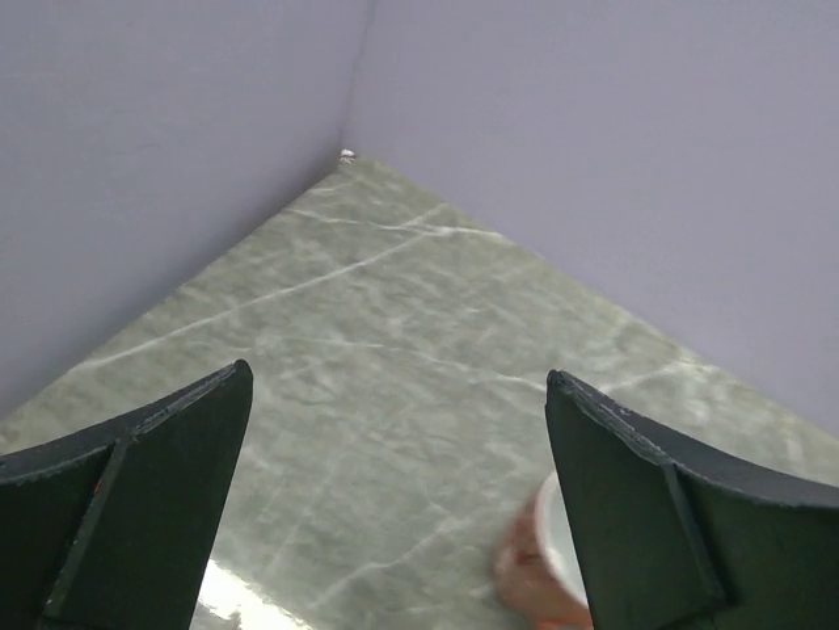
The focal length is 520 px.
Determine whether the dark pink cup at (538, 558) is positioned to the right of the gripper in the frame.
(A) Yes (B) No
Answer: A
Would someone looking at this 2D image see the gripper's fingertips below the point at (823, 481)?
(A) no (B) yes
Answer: A
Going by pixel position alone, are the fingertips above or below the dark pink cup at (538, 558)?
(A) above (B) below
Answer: A
